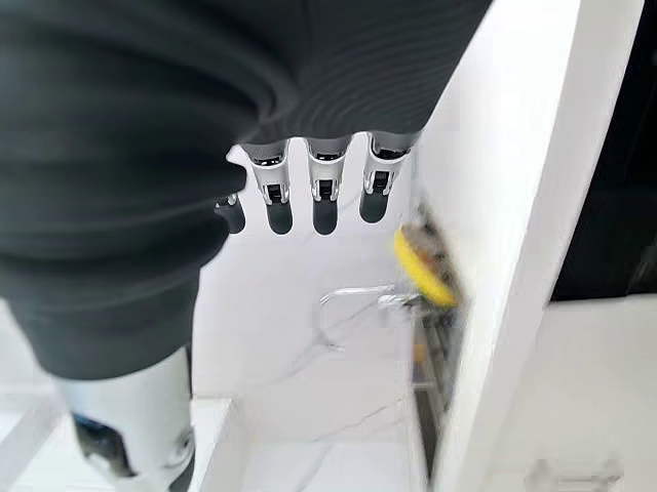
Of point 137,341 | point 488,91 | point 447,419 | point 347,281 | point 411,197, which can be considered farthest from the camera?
point 347,281

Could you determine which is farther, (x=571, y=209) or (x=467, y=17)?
(x=571, y=209)

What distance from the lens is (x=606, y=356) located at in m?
0.424

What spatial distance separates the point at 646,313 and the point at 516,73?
12.36 inches

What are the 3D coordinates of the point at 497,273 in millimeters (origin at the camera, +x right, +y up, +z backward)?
(224, -12, -391)

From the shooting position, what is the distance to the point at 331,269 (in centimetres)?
105.7

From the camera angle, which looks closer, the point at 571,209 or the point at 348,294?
the point at 571,209

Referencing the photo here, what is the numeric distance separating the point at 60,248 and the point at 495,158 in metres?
0.462

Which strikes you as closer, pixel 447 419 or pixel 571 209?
pixel 571 209

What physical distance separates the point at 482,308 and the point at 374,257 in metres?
0.572

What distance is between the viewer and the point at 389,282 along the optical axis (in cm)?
105.9

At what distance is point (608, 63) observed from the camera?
0.692 ft

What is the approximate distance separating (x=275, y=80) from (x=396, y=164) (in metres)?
0.103

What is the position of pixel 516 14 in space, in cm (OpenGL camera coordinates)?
(21.3, 25.8, -33.2)

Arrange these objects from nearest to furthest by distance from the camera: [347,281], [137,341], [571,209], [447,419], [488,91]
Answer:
[137,341]
[571,209]
[488,91]
[447,419]
[347,281]

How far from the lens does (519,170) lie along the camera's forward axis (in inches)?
13.04

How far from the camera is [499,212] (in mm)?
386

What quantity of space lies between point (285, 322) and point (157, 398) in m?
1.131

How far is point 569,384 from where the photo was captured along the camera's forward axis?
46.9 centimetres

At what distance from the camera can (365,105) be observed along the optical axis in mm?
85

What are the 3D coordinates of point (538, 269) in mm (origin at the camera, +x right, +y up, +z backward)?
(219, -6, -313)

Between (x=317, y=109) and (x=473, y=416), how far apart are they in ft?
1.774

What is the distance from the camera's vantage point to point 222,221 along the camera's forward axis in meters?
0.072
